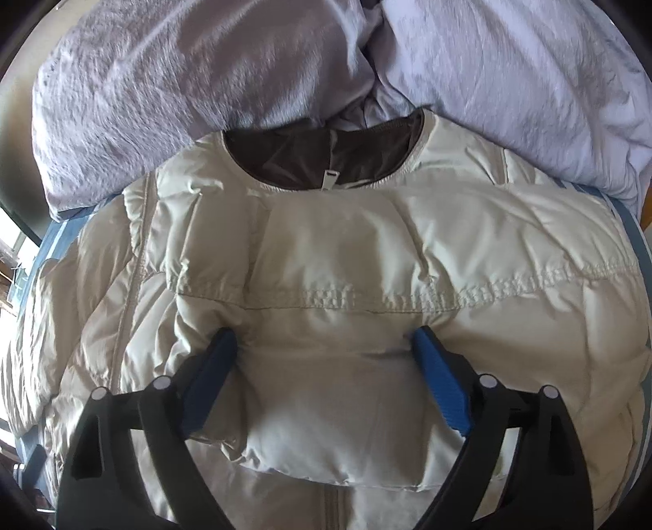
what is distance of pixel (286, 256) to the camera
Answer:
0.125 meters
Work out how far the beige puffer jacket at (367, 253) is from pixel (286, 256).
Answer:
0.041 meters
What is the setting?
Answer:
A bed with pillows
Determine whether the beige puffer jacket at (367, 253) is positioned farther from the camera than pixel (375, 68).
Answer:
no
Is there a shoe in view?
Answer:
No, there is no shoe in view.
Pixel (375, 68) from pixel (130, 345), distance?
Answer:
0.319 meters
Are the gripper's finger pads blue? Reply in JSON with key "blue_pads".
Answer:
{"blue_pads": true}
